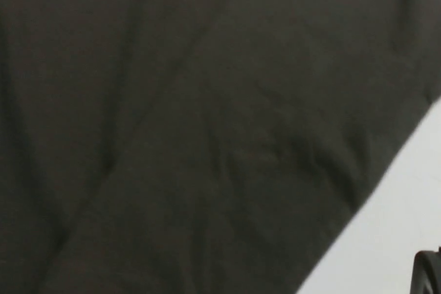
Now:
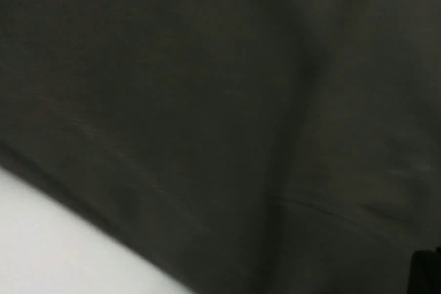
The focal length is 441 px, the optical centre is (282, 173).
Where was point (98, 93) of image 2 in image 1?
out of view
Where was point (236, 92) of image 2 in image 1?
[18, 259]
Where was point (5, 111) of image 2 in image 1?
out of view
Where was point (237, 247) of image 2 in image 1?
out of view
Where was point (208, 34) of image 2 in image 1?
[0, 222]
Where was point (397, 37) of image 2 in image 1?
[146, 210]
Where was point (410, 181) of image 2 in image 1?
out of view
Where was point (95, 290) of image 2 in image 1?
out of view
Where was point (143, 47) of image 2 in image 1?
out of view
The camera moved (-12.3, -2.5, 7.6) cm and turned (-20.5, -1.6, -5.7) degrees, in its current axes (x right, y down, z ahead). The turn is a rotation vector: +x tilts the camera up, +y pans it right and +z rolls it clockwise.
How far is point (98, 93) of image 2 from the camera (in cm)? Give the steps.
In image 1: out of view, so can't triangulate
Estimated depth: about 16.6 cm
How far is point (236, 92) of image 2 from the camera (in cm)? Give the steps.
In image 1: (18, 259)
Lens distortion: small
Corrected for the turn = (18, 259) rotated by (20.5, 1.6, 5.7) degrees = (34, 74)
Disparity in x = 34 - 236 = -202 px
Pixels from centre = 34 - 282 = -248 px
Depth = (focal length * move right - pixels from centre * move ahead) / disparity = (441 * (-12.3) - (-248) * 7.6) / (-202) = (-5424.3 - (-1884.8)) / (-202) = -3539.5 / (-202) = 17.5 cm
